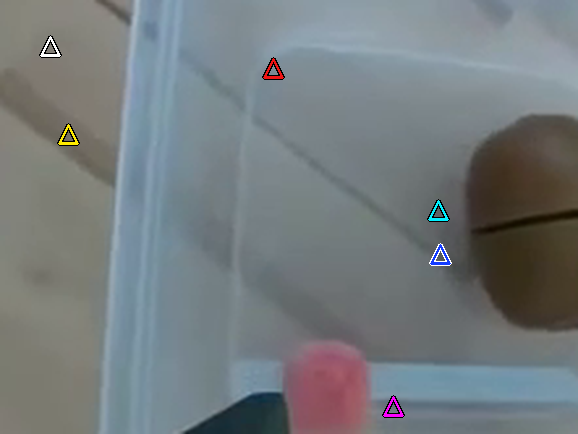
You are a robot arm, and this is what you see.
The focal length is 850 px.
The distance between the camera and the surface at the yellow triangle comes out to eleven inches.
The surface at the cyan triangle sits eleven inches from the camera.
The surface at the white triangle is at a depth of eleven inches.
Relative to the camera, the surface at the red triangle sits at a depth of eleven inches.
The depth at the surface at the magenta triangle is eleven inches.
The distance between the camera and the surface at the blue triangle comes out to eleven inches.
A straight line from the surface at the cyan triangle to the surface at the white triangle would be five inches long.
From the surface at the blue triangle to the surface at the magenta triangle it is two inches.
